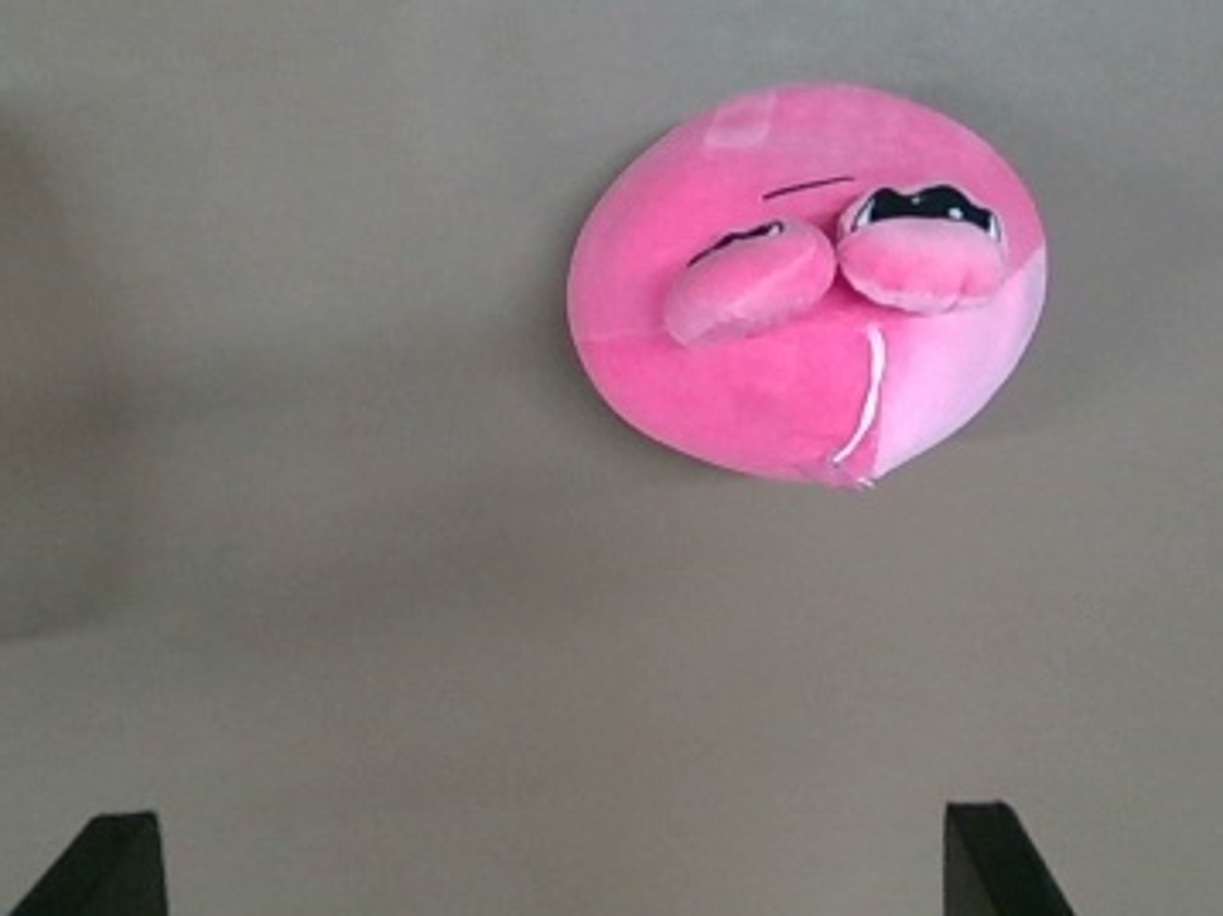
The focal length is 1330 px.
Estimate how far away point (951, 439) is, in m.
0.620
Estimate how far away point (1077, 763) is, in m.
0.645
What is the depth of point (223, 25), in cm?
59.2
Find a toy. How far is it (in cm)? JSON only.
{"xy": [807, 285], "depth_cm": 43.0}
